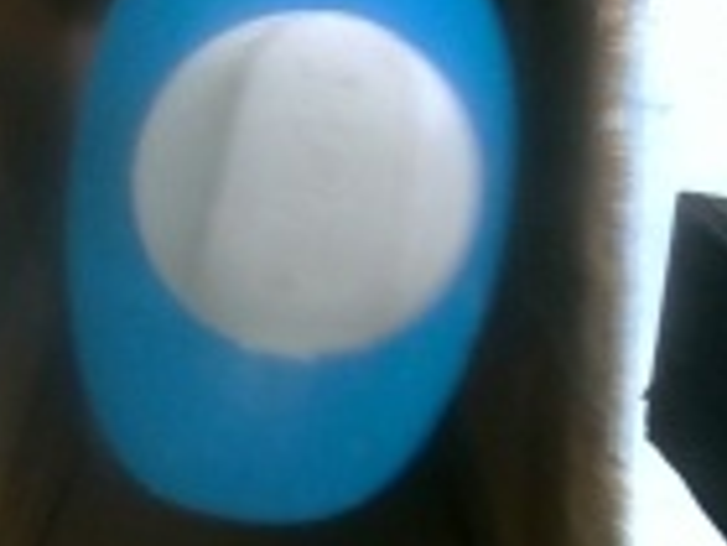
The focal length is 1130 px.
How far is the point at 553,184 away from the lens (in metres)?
0.15

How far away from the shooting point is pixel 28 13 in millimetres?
233

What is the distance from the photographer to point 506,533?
0.583 feet

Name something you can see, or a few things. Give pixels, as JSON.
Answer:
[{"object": "blue bottle", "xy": [293, 210]}]

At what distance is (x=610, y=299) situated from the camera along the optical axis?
0.14 meters

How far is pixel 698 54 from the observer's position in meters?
0.30

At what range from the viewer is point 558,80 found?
150mm

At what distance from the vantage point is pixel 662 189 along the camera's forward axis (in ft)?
1.02

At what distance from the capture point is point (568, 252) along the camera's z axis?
5.82 inches
